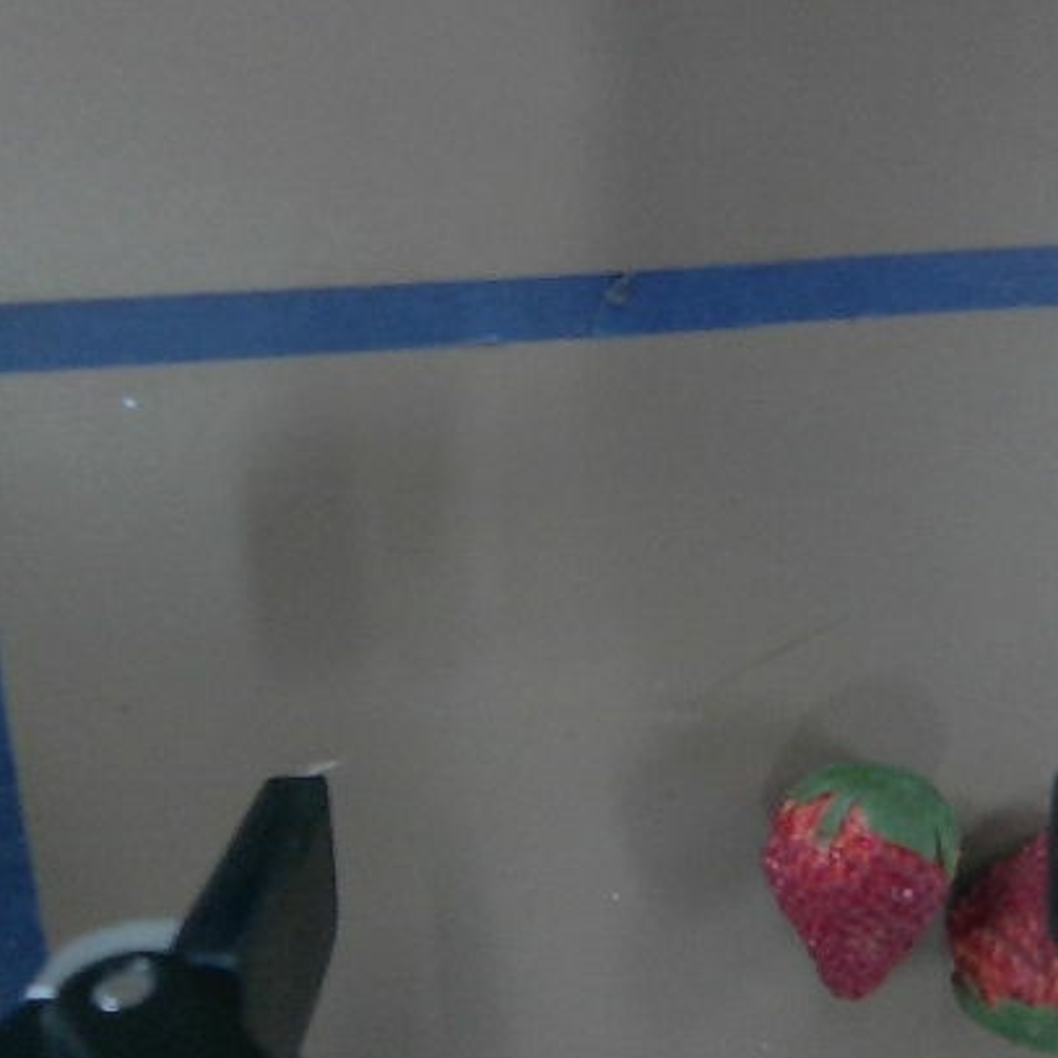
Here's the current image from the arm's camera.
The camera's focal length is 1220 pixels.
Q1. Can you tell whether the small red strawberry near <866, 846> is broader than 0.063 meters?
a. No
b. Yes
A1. a.

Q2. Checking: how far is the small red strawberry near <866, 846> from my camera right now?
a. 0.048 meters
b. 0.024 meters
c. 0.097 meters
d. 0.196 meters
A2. d.

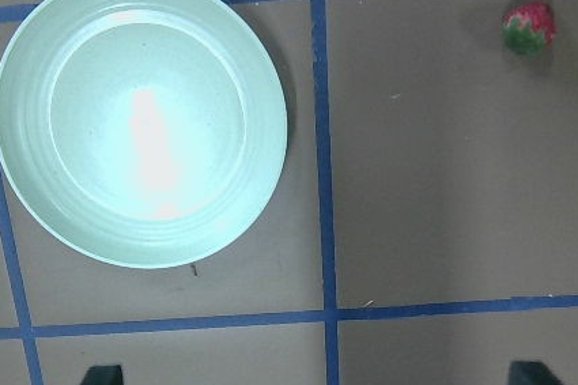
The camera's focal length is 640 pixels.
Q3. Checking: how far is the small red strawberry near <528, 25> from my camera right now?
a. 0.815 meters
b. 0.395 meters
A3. b.

